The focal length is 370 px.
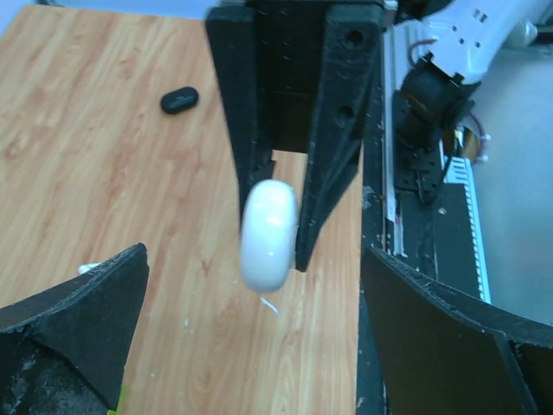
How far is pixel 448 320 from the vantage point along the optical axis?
0.285 feet

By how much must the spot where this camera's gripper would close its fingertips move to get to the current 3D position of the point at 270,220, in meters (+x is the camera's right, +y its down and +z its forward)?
(0.006, -0.013, 0.010)

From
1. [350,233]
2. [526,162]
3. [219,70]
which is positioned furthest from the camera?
[526,162]

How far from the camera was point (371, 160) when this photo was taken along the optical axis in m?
0.597

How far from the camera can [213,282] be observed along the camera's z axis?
48.4 cm

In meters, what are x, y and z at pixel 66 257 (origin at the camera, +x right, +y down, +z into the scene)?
(-0.286, 0.068, 0.491)

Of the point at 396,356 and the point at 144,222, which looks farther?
the point at 144,222

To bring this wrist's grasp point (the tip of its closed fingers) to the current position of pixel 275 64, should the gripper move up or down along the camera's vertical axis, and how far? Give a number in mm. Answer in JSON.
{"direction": "up", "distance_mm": 89}

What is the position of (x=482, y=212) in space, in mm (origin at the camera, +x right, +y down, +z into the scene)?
(295, 7, 549)

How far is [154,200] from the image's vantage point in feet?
1.768

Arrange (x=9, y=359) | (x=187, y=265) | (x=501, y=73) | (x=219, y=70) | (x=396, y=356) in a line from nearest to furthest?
(x=9, y=359) → (x=396, y=356) → (x=219, y=70) → (x=187, y=265) → (x=501, y=73)

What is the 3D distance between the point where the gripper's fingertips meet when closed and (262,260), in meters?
0.013

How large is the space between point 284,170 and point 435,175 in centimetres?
22.5

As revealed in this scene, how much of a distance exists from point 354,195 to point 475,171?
0.194 m

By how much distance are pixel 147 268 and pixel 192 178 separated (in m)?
0.421

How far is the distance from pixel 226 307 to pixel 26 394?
41.1 cm

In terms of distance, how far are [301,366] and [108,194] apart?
0.361 meters

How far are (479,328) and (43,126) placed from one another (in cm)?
69.1

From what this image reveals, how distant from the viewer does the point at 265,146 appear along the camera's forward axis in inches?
8.09

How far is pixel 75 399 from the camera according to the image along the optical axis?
0.089 meters

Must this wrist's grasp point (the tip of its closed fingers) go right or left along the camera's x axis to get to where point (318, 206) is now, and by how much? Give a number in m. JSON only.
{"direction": "right", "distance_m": 0.029}

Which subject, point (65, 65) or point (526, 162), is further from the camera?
point (65, 65)

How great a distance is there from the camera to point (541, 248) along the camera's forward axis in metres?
0.525

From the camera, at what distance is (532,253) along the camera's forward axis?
520 mm

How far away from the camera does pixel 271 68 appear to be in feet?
0.614

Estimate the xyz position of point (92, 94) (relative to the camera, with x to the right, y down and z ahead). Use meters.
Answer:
(-0.320, -0.196, 0.633)

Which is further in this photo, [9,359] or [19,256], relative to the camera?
[19,256]
